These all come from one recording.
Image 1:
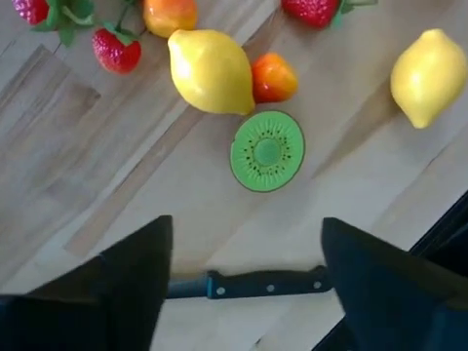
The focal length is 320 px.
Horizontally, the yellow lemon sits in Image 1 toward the right.
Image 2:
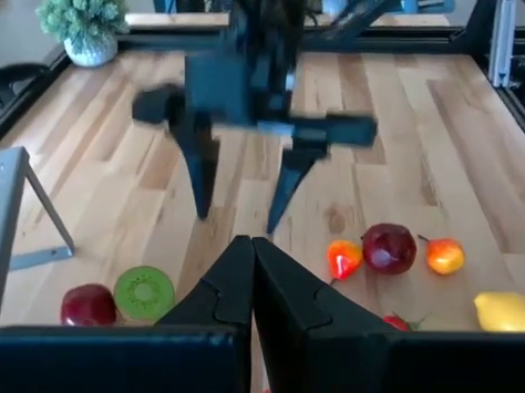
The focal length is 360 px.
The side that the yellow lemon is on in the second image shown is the right.
